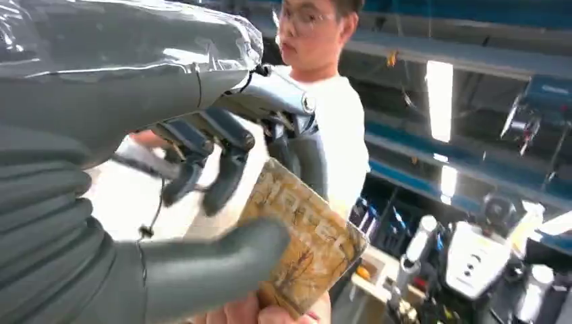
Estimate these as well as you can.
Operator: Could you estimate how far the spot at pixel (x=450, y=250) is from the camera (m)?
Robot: 1.62
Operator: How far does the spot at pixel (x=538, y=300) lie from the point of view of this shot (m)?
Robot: 1.42
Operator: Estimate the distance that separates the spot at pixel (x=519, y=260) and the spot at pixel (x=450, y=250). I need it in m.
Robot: 0.31
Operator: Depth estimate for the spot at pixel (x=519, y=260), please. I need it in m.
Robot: 1.51
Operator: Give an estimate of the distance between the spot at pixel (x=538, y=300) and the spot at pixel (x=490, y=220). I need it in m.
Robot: 0.43
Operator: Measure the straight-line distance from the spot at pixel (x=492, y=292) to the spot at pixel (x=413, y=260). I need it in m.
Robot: 0.40
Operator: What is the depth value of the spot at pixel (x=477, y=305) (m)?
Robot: 1.54
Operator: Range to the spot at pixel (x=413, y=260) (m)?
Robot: 1.73
